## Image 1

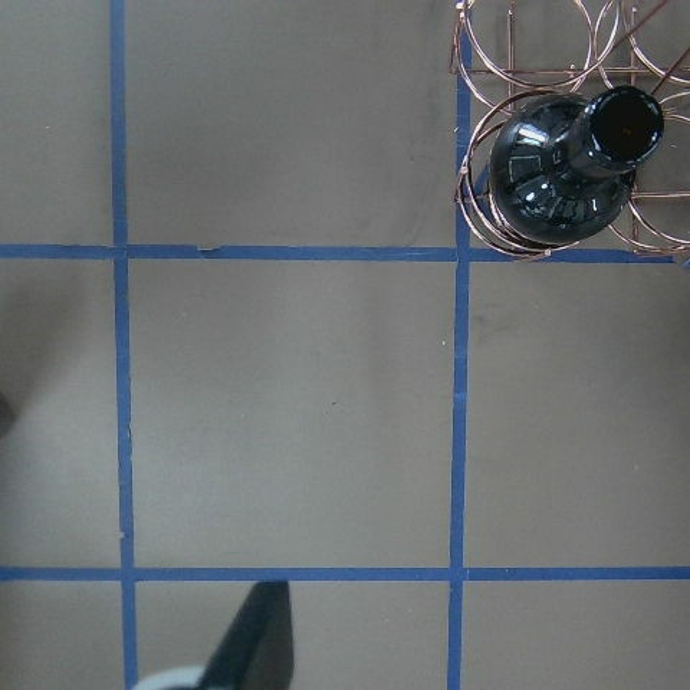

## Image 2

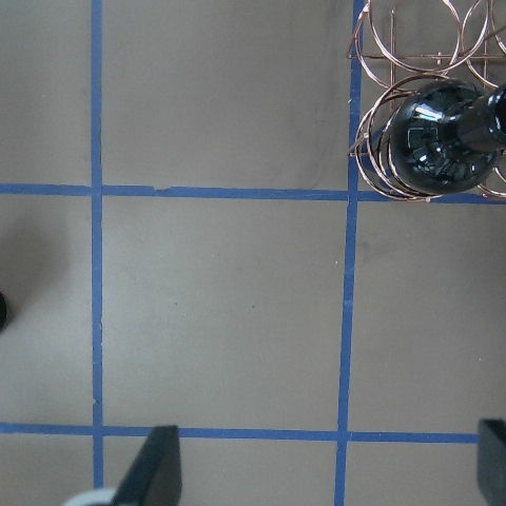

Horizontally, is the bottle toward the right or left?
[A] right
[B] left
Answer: [A]
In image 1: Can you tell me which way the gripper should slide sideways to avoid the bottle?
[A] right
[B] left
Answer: [B]
